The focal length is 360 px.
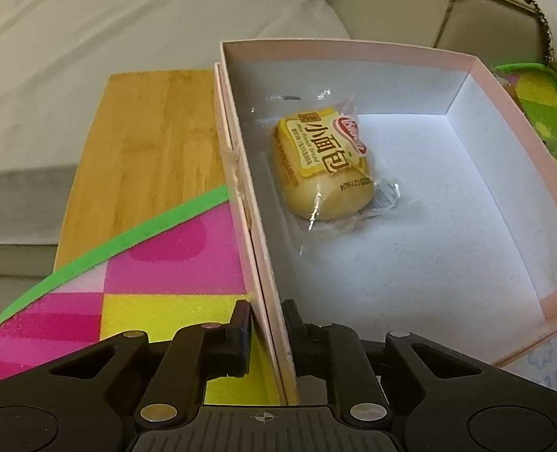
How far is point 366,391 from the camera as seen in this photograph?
2.56 inches

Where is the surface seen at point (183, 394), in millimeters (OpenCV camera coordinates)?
(-19, 33, 63)

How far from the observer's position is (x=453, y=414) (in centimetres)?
5.3

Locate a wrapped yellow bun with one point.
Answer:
(321, 169)

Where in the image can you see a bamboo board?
[148, 148]

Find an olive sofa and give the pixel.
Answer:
(24,53)

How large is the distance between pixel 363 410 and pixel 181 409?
1.32 inches

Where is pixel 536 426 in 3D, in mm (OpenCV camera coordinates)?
(49, 37, 45)

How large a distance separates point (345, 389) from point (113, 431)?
4.6cm

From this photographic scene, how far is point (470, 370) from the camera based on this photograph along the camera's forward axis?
0.230 ft

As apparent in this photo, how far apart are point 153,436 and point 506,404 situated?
66 mm

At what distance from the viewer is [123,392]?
0.066 metres

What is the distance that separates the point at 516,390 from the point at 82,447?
0.084 meters

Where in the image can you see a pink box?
(532,140)

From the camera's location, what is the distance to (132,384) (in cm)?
7.1

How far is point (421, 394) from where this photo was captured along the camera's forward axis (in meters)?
0.062

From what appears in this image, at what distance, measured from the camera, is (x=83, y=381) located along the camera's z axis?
61 mm

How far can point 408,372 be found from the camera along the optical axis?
7.2 cm
